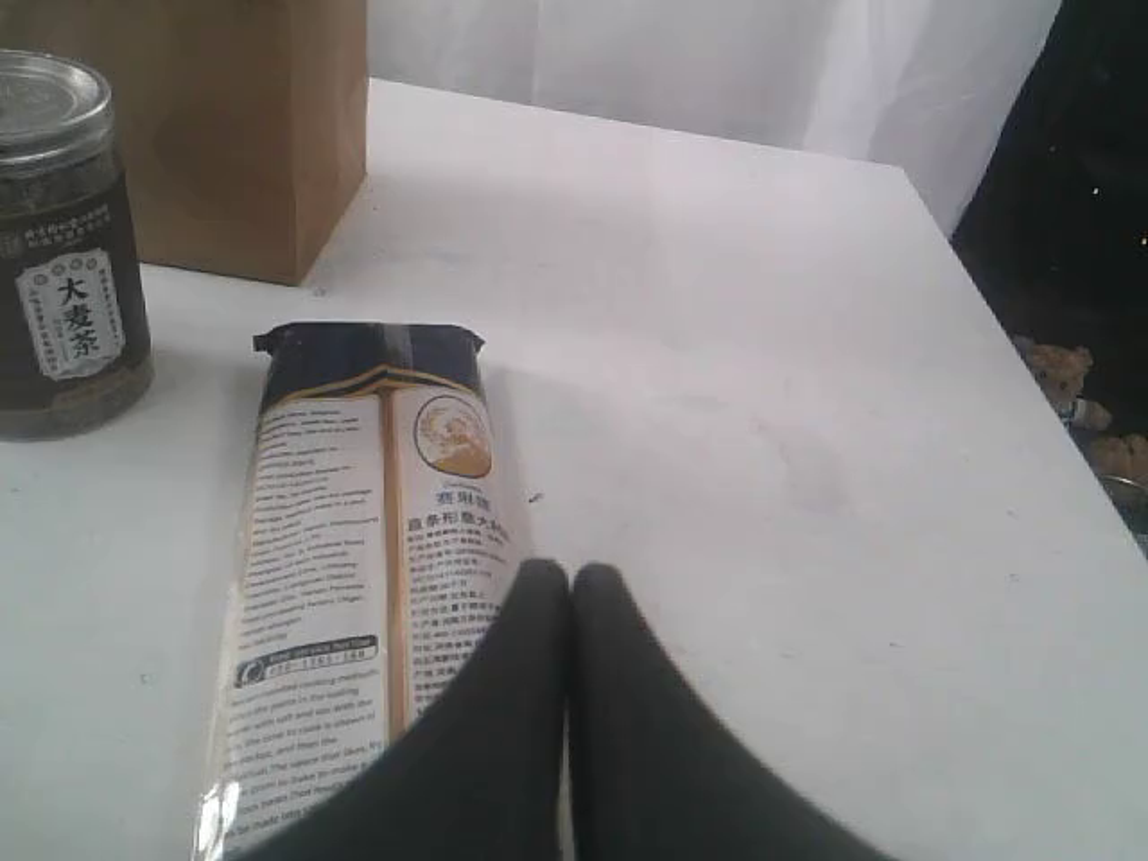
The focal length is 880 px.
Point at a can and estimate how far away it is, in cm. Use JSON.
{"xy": [70, 243], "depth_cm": 30.1}
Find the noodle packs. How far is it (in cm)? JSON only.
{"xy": [368, 540], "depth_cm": 29.0}
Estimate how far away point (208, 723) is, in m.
0.26
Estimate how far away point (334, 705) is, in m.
0.25
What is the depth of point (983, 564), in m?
0.36
